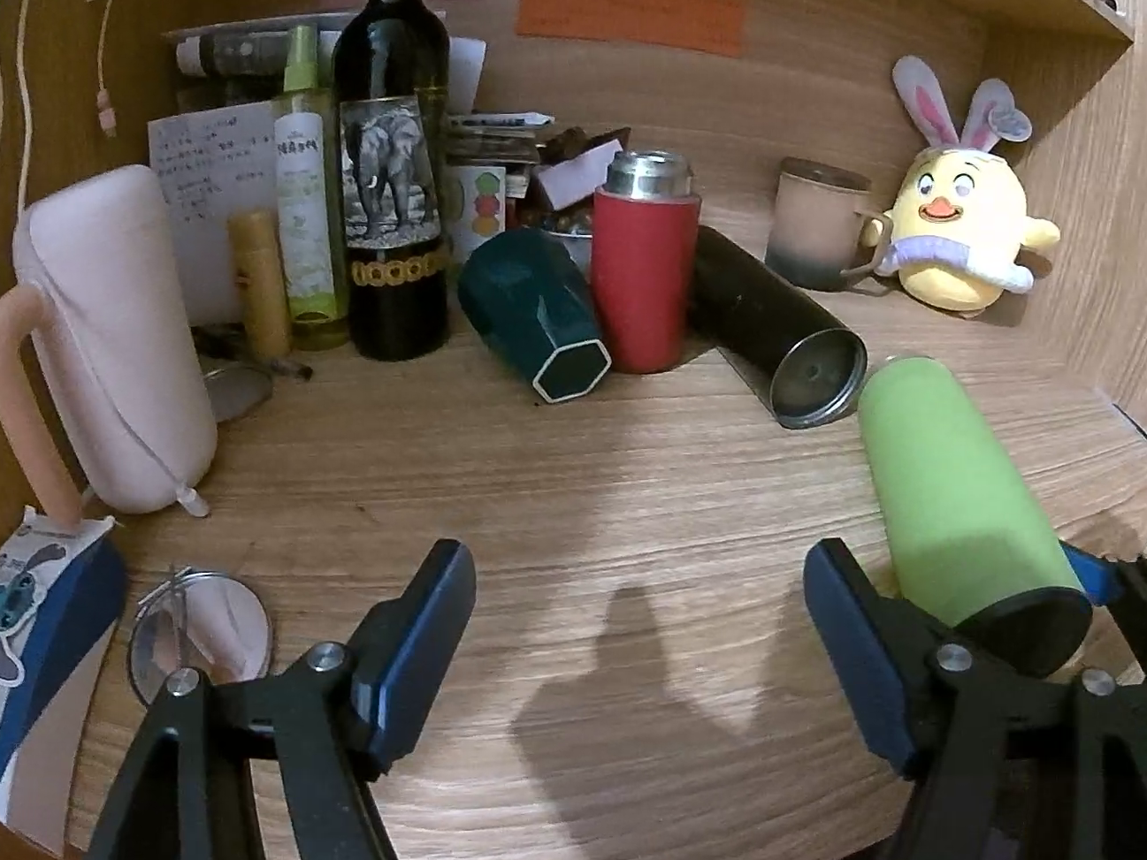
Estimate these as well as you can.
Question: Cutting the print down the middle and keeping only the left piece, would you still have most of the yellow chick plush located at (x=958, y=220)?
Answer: no

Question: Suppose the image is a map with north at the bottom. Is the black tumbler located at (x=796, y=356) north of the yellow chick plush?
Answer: yes

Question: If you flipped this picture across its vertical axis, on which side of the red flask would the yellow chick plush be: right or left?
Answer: left

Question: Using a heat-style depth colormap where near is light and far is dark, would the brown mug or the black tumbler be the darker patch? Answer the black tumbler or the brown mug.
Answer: the brown mug

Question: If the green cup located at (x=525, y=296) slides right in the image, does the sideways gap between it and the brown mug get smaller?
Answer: yes

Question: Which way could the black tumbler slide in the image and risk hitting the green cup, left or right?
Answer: left

